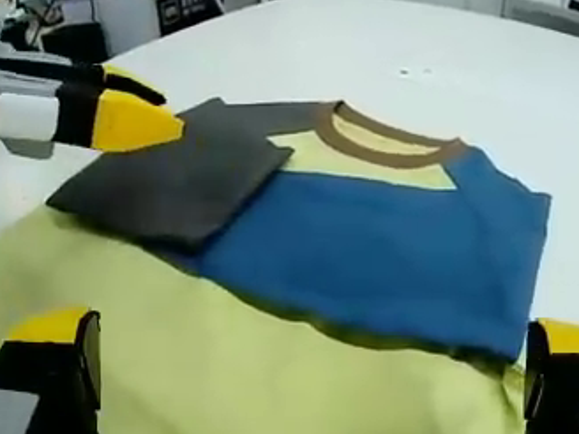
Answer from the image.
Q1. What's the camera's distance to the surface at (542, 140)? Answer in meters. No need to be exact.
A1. Maybe 0.30 m.

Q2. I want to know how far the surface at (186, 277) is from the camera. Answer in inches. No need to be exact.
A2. 8 in.

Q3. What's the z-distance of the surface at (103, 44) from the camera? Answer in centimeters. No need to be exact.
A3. 207 cm, roughly.

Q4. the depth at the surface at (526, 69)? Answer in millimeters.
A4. 455 mm, roughly.

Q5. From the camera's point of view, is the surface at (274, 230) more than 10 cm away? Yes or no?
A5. Yes

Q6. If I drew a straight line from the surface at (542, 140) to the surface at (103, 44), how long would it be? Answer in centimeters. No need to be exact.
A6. Close to 254 cm.

